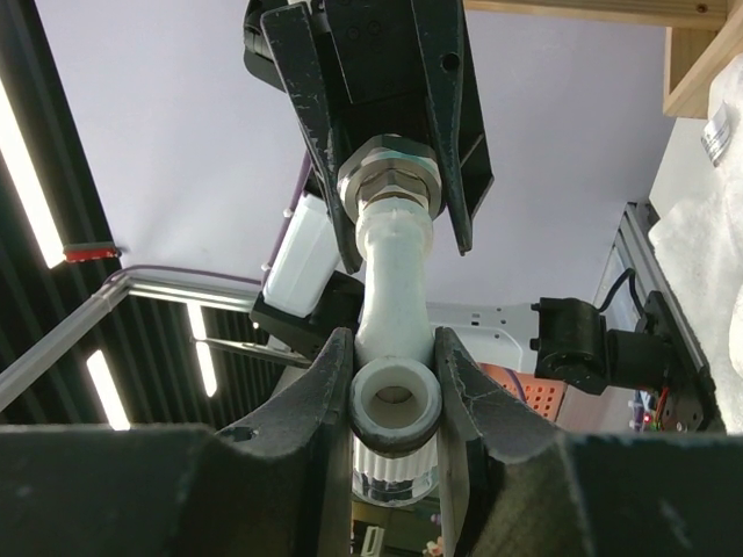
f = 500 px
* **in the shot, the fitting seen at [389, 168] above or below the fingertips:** Above.
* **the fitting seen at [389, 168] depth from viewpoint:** 0.181 meters.
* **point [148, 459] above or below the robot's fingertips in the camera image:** Below.
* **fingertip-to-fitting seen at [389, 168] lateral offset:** 0.003 meters to the left.
